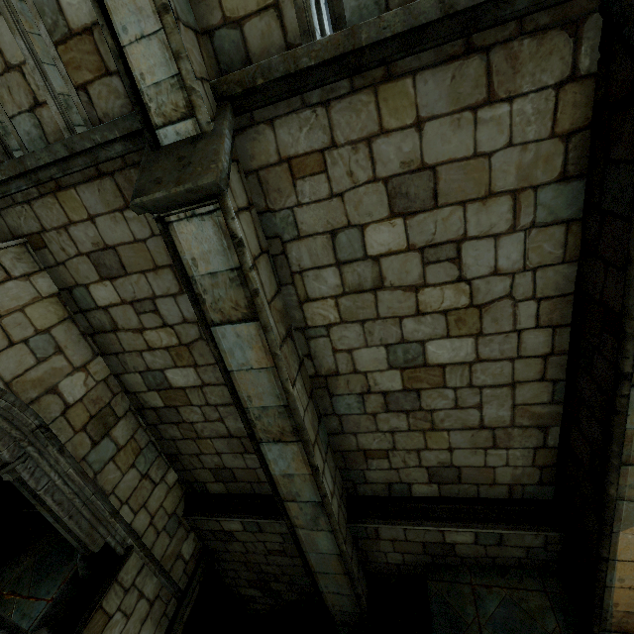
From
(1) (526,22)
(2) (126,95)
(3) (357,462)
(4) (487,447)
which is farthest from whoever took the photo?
(3) (357,462)

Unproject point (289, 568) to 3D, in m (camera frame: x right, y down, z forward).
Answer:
(-0.53, 4.93, 6.22)

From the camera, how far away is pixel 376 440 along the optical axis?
15.2 ft

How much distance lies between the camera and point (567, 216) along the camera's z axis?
2.89 meters

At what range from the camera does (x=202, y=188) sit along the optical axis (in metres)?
2.57

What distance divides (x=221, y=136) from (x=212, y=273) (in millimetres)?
1200

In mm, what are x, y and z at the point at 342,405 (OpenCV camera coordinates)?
(355, 1245, 4453)

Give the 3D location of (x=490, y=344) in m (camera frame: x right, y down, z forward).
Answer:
(1.98, 0.31, 3.61)

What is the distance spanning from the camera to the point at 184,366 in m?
4.65

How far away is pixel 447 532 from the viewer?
15.7 ft

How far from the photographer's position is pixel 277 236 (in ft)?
11.4

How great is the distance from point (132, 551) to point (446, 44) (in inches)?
292

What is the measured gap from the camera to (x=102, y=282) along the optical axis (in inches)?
166

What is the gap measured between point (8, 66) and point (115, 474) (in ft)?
17.1

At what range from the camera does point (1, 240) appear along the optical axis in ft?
13.8

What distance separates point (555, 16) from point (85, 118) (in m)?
4.28

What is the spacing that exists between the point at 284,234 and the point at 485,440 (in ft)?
12.3

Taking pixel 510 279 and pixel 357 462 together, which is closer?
pixel 510 279

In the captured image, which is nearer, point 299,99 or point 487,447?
point 299,99

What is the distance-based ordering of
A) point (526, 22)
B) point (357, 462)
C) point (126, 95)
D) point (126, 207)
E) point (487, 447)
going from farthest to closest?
1. point (357, 462)
2. point (487, 447)
3. point (126, 207)
4. point (126, 95)
5. point (526, 22)

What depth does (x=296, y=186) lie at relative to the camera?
126 inches

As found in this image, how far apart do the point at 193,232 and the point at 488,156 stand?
273 cm

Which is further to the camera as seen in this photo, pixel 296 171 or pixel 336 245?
pixel 336 245
